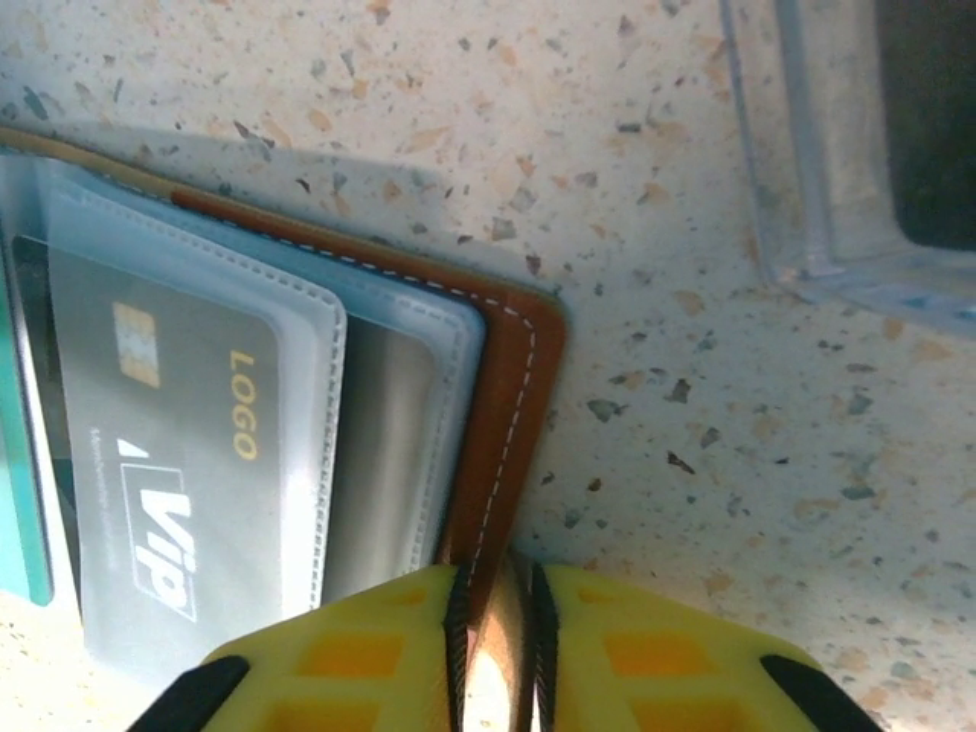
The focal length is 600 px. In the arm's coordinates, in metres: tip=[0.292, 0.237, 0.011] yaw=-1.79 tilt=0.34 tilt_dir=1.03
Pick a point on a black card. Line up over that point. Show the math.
Black card: pixel (171, 372)
Spot straight below the gripper: (499, 593)
Offset right in the picture ≈ -0.045 m
Offset up in the picture ≈ 0.036 m
Picture right, in the arm's axes = (cos(yaw), sin(yaw)) = (cos(-1.79), sin(-1.79)) = (-0.217, -0.976)
Picture up, in the arm's axes = (-sin(yaw), cos(yaw)) = (0.976, -0.217)
Move = offset right × picture right + offset up × picture up = -0.045 × (-0.217, -0.976) + 0.036 × (0.976, -0.217) = (0.045, 0.036) m
Goal = tip + move = (0.292, 0.237) + (0.045, 0.036) = (0.337, 0.273) m
Distance to move = √(0.045² + 0.036²) = 0.058 m
Lined up to begin with (within 0.02 m)? 0.058 ≥ 0.02, so no
